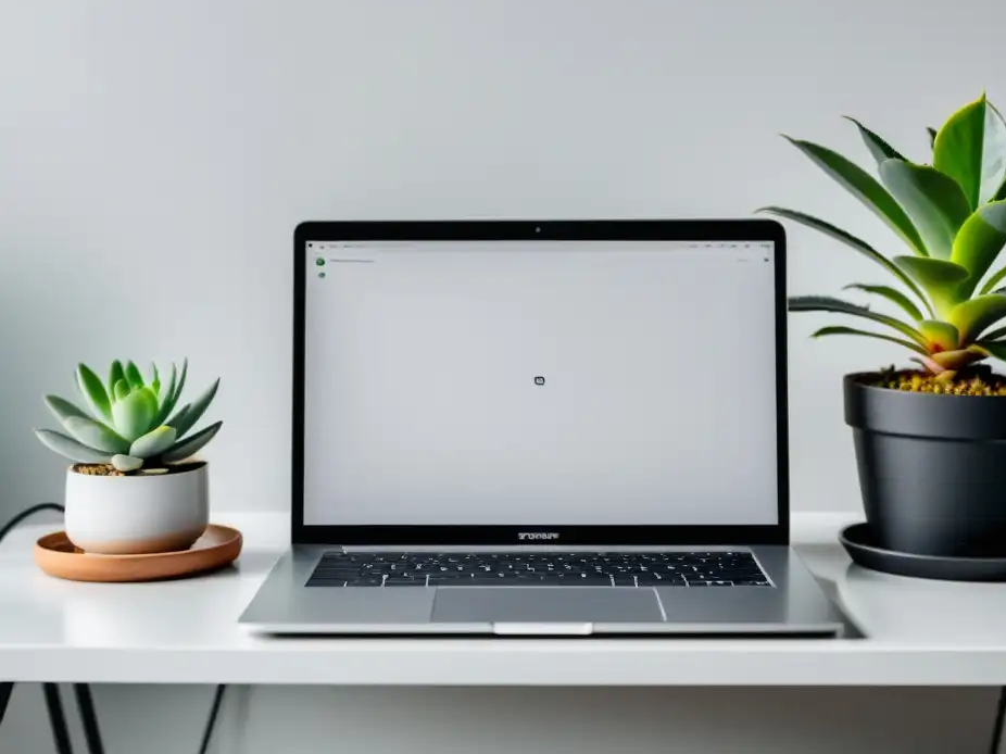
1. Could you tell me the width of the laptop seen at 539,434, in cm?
32.0 cm
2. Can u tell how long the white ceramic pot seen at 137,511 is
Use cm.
8.6 cm
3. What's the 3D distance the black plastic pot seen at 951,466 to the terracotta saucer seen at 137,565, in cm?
49.7 cm
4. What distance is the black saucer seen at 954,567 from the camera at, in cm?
113.7 cm
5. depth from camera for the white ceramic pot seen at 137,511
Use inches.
44.7 in
